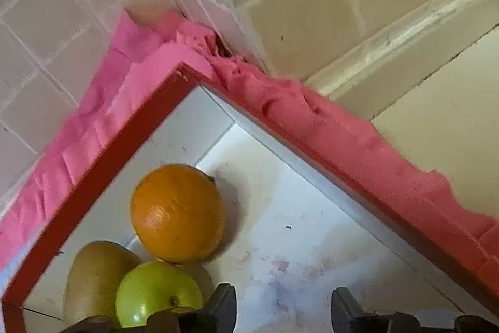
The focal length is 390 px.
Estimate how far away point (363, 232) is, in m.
0.197
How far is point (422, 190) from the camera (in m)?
0.218
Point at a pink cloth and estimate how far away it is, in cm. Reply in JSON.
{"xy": [140, 57], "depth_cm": 34.5}
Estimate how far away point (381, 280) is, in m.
0.183
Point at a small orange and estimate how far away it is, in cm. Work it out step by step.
Location: (177, 209)
Edge pixels: (173, 164), (182, 262)
Apparent span = √((182 − 173)² + (262 − 164)²) = 98 px
Actual span ≈ 5.4 cm
Distance from the camera = focal length × actual span / apparent span = 390 × 5.4 / 98 = 21.5 cm
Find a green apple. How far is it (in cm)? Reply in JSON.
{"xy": [154, 287], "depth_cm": 18.9}
